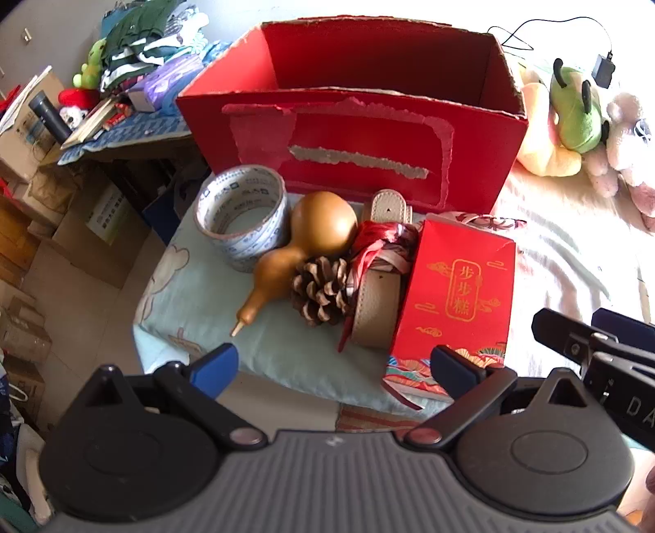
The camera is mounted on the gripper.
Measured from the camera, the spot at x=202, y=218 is 25.2 centimetres away.
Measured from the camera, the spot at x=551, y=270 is 24.4 centimetres away.
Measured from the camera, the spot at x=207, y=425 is 6.2 centimetres away.
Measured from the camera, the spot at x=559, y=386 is 7.2 centimetres away.
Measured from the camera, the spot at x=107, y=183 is 98.3 centimetres away.
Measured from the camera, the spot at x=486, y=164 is 20.5 centimetres away.
